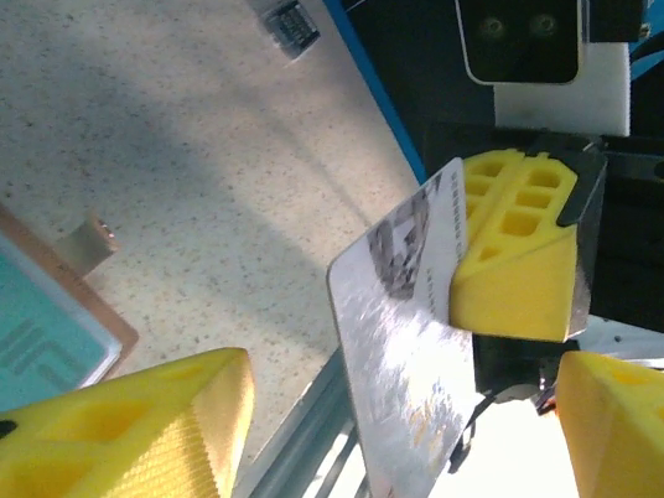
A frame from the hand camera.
Operator: If the white credit card seen at (409, 362) were turned to face the teal credit card seen at (56, 348), would it be facing to the right or left in the photo?
Robot: left
Operator: In a depth map from this camera where larger values mean farther, would the teal credit card seen at (56, 348) have a larger value than the white credit card seen at (409, 362)?
Robot: yes
Operator: Numbering the items starting from the image's right edge, which gets number 1, the teal credit card seen at (56, 348) or the white credit card seen at (409, 362)?
Robot: the white credit card
Operator: Lowering the maximum range of a depth filter until one of the teal credit card seen at (56, 348) or the white credit card seen at (409, 362) is dropped, which goes first?
Robot: the teal credit card
